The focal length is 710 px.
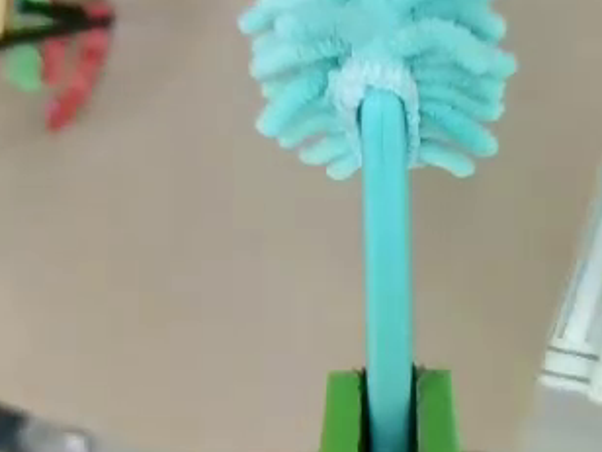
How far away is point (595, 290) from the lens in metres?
0.68

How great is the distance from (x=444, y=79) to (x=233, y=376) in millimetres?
507

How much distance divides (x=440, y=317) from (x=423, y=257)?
0.181 ft

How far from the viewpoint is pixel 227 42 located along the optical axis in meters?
0.52

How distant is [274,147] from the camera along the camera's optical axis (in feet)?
1.78

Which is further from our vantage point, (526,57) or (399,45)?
(526,57)

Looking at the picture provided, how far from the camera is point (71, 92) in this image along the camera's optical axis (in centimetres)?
55.7

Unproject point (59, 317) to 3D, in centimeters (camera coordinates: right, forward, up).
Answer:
(-22.8, 64.0, -8.6)

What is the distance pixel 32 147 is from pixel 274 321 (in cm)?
25.8

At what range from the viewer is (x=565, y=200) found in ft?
1.68

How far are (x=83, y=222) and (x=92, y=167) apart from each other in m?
0.05

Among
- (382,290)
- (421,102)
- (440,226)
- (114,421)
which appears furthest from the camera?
(114,421)

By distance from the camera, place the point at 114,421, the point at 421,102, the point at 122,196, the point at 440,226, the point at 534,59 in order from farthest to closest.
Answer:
the point at 114,421 → the point at 122,196 → the point at 440,226 → the point at 534,59 → the point at 421,102

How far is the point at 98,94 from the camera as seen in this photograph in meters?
0.56

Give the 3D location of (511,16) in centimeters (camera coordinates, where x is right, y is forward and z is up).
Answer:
(14.8, 47.6, 15.0)

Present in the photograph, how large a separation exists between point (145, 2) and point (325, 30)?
0.41 m

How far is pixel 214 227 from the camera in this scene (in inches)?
22.66

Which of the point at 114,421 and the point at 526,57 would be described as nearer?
the point at 526,57

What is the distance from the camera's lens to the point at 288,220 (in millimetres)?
562

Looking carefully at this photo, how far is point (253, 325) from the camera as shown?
0.60 meters

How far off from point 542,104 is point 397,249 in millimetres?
400

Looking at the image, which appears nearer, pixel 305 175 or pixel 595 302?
pixel 305 175

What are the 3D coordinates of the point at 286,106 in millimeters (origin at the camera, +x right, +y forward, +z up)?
(-3, 159, 27)
